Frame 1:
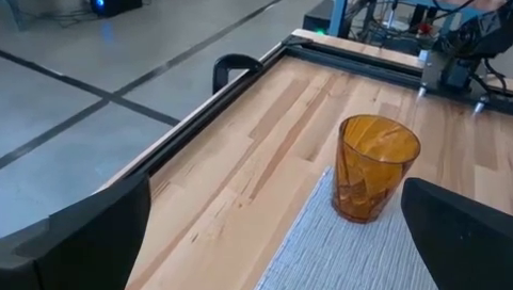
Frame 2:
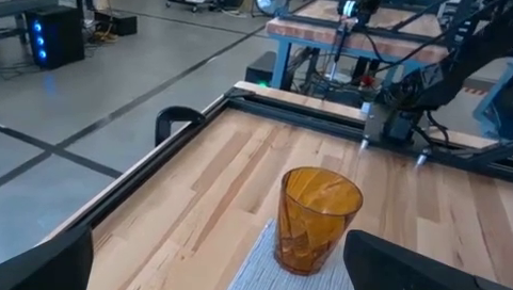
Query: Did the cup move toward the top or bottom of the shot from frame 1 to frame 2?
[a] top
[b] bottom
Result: b
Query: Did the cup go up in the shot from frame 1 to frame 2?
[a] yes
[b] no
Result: b
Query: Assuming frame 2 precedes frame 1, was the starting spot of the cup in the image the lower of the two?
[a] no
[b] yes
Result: b
